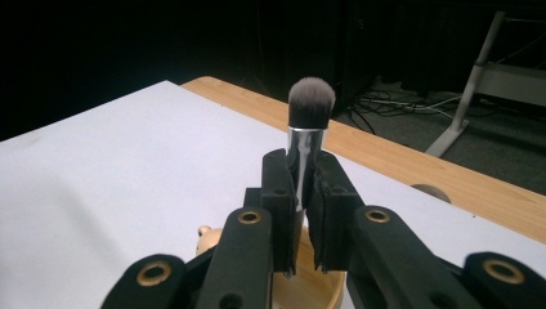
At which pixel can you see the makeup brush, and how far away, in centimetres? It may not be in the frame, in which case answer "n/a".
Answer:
(310, 103), 8 cm
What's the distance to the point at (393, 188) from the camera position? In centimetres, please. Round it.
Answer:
32 cm
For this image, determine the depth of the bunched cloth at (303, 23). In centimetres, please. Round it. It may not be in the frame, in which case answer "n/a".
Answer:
n/a
